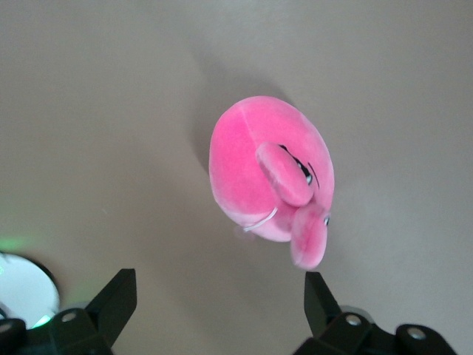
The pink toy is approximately 17.0 centimetres in width.
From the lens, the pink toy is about 23.7 centimetres away.
